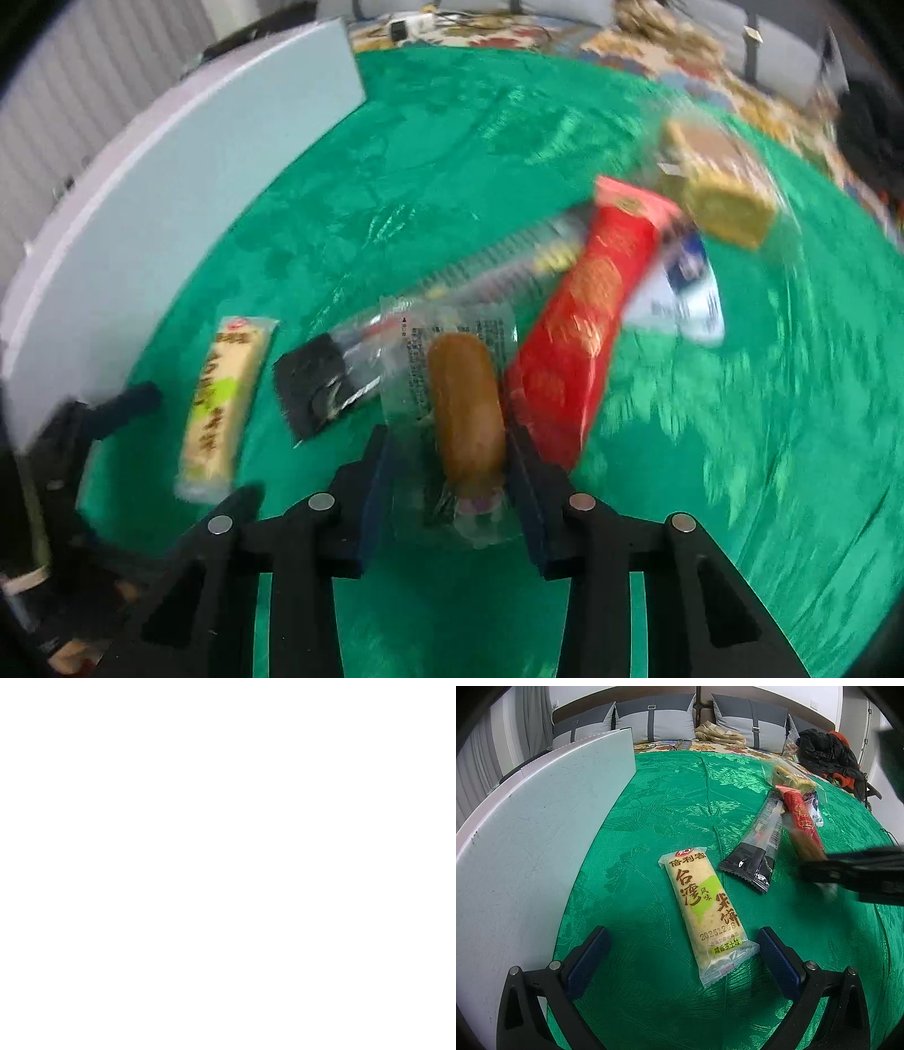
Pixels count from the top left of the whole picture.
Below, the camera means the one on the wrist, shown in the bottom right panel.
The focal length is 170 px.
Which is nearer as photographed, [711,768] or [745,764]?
[711,768]

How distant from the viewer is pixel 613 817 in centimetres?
19.1

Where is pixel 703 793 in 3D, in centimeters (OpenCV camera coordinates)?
(3.0, -12.1, 22.6)

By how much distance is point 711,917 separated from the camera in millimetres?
103

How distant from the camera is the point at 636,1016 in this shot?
3.10 inches

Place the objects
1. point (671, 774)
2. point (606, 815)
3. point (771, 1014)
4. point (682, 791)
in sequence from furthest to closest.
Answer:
point (671, 774), point (682, 791), point (606, 815), point (771, 1014)

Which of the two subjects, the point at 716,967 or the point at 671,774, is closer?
the point at 716,967

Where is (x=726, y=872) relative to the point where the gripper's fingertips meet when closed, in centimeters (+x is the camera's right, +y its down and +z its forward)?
(3.7, -4.0, 1.0)

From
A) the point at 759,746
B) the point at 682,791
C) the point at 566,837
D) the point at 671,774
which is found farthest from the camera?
the point at 759,746

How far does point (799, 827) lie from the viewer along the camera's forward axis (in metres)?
0.160

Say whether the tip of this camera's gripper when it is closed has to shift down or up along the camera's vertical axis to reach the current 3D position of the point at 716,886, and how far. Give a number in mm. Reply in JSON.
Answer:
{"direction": "up", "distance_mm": 30}

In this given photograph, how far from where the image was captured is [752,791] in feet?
0.792

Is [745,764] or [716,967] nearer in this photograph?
[716,967]

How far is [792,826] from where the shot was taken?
16.9cm

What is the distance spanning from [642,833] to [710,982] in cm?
14.8

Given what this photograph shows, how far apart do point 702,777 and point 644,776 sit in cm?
10.5

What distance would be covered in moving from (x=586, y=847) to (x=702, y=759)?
1.132 feet

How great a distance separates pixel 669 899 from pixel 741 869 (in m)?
0.062

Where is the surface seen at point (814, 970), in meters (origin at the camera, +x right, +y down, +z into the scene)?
(0.063, 0.044, 0.055)

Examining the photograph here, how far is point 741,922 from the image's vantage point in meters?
0.116

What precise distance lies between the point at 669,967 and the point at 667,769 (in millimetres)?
332

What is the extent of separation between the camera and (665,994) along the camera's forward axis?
88 millimetres

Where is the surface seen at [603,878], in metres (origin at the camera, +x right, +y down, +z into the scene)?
(-0.068, 0.000, 0.139)

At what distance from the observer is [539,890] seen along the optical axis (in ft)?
0.290

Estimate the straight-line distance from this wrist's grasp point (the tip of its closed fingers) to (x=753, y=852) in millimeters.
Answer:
85

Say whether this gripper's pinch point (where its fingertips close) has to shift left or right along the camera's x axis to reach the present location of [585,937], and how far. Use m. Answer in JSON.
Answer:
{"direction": "left", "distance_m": 0.071}
